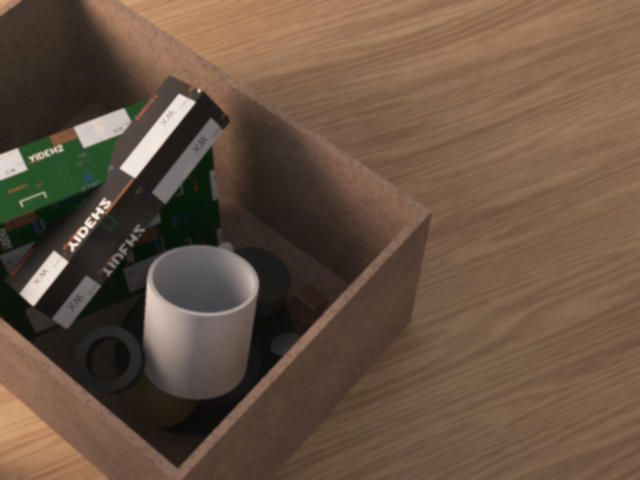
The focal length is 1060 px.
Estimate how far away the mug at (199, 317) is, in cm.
76.7
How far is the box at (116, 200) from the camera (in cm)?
74.5
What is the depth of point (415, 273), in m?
0.815
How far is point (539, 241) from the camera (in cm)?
94.1
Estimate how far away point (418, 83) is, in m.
1.035
